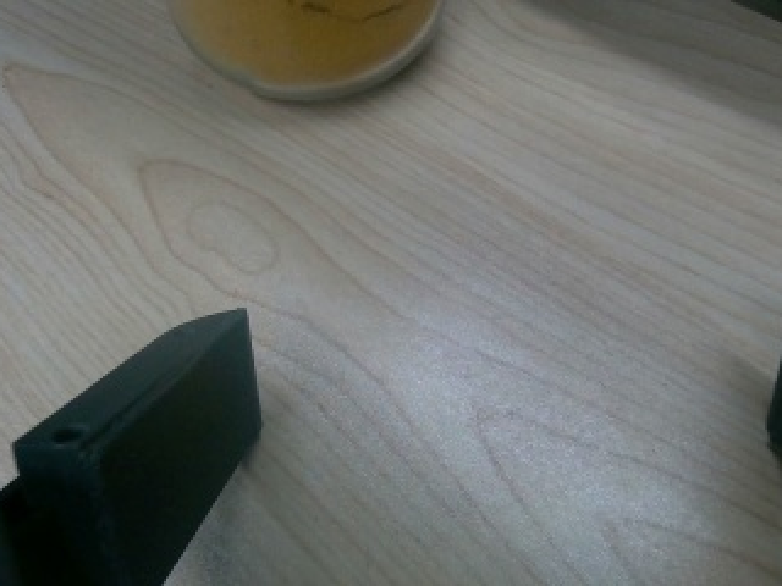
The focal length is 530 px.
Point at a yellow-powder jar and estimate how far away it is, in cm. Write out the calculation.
Location: (306, 50)
Edges: (194, 50), (419, 50)
Size in pixels = 419 - 194 = 225 px
Physical size ≈ 4.9 cm
Distance from the camera = focal length · physical size / size in pixels = 530 · 4.9 / 225 = 11.5 cm
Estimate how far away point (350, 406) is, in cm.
9.4
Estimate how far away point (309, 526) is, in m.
0.085
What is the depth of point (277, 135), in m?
0.123
